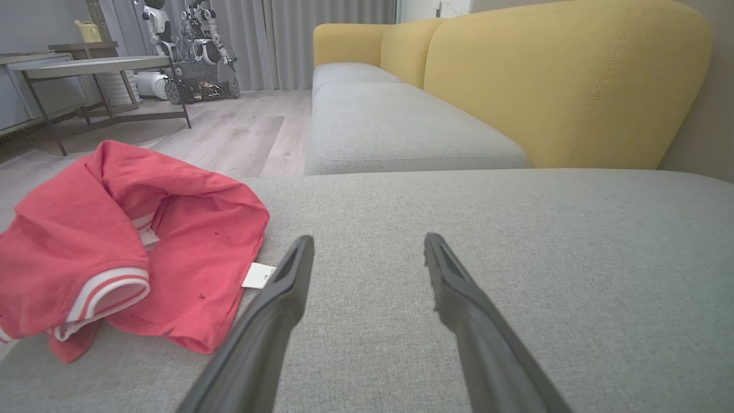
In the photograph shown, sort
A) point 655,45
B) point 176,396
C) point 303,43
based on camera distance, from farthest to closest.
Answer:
point 303,43 → point 655,45 → point 176,396

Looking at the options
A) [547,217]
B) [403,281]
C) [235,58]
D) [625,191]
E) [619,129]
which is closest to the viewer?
[403,281]

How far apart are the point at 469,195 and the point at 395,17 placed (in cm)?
363.6

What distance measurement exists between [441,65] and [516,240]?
1274 mm

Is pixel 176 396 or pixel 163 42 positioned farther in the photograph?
pixel 163 42

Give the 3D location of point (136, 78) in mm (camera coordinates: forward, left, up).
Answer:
(2700, 2314, 1414)

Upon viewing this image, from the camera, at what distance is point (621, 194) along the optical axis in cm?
40.0

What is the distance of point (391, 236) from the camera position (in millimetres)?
309

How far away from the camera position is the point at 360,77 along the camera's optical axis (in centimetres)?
169.0

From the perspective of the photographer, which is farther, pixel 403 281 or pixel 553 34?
pixel 553 34

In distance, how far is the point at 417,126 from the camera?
2.422ft

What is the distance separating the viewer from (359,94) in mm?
1118

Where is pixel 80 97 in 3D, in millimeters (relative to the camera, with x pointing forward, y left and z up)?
(1940, 2105, 894)

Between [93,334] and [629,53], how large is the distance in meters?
0.919

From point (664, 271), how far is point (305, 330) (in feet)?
1.152

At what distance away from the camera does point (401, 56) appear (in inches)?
75.61

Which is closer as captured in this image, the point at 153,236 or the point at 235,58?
the point at 153,236

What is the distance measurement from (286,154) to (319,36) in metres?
1.649

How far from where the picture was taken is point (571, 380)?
0.189 meters

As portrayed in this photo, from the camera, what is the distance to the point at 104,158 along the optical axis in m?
0.240

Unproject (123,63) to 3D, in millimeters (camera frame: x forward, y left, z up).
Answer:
(1484, 1356, 867)

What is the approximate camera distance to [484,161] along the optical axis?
2.191ft

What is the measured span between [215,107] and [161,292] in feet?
9.461
